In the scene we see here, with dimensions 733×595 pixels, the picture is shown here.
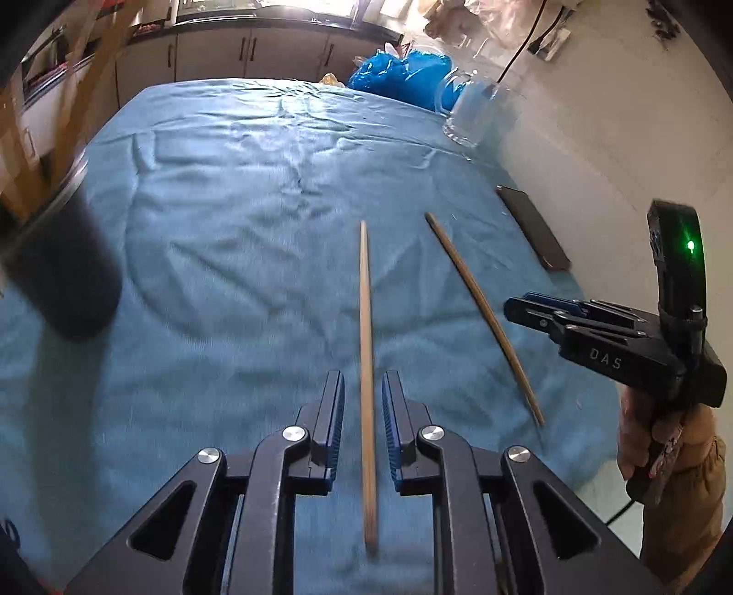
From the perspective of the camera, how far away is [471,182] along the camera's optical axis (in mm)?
369

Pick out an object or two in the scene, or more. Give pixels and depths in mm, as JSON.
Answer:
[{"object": "blue plastic bag", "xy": [394, 73], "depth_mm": 571}]

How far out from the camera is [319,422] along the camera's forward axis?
0.277 feet

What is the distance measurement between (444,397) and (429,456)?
120 millimetres

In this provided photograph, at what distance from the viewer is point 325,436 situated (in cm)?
7.7

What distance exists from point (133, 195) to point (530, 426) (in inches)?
16.13

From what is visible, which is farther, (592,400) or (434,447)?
(592,400)

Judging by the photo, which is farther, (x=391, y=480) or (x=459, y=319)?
(x=459, y=319)

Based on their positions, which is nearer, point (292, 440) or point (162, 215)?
point (292, 440)

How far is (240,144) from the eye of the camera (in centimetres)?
25.4

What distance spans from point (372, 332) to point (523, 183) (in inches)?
23.20

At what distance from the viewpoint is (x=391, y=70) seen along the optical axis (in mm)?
569

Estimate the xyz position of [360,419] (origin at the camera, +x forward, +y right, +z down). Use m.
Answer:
(0.160, -0.002, 0.068)

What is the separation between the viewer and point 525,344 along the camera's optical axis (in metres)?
0.239

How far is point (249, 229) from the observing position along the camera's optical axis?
0.666ft

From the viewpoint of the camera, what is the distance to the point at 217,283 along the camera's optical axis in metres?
0.172

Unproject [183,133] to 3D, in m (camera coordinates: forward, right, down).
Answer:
(0.239, -0.217, -0.208)

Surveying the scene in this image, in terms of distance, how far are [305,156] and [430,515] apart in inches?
13.44
